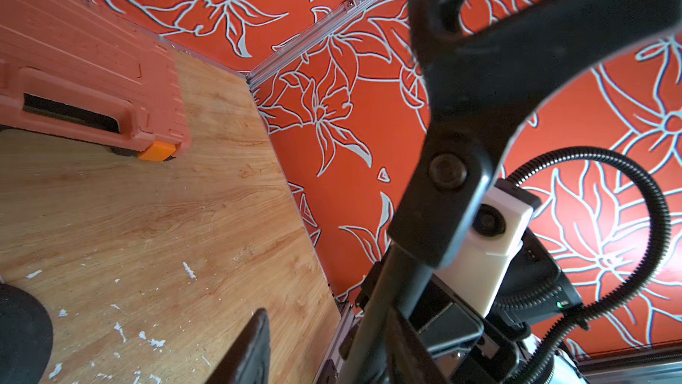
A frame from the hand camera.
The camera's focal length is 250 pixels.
### How far across, left or right, is the orange tool case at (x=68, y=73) from the jaws (cm)? No need to be exact. Format: JSON Count right as positive.
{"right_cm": -29}

### Still short of the orange tool case after the jaws advance 50 centimetres straight ahead? Format: JSON
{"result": false}

### Does pointing the jaws straight at the orange tool case require an upward or a downward shift in the gripper camera image? Format: JSON
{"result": "up"}

